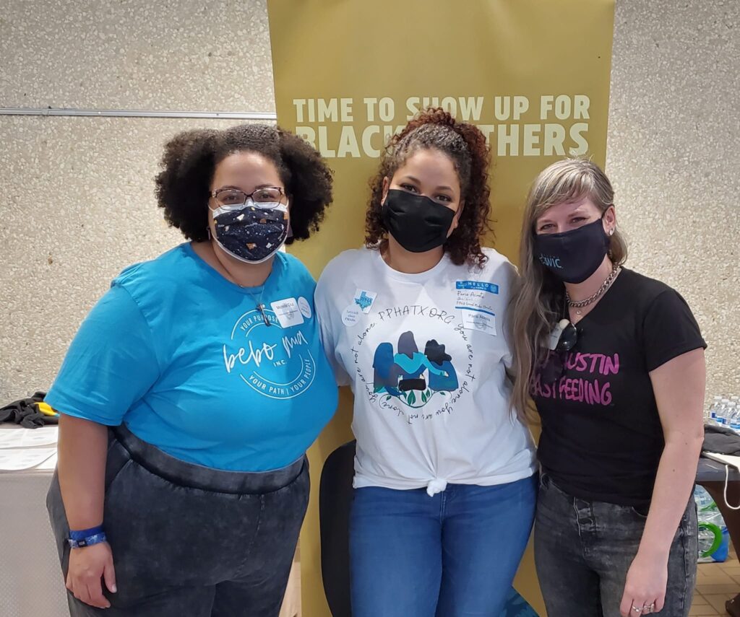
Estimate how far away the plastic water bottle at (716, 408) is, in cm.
270.5
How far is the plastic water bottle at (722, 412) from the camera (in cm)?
265.0
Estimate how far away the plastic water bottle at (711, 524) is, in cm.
276.8
